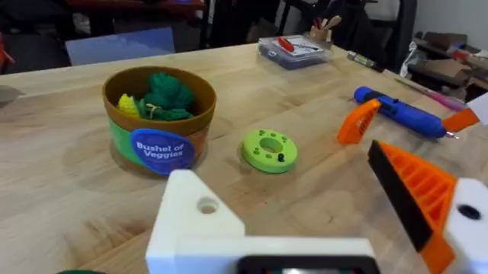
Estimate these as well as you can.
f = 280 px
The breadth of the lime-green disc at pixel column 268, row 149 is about 88 millimeters.
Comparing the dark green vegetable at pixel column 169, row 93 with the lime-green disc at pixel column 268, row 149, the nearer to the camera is the dark green vegetable.
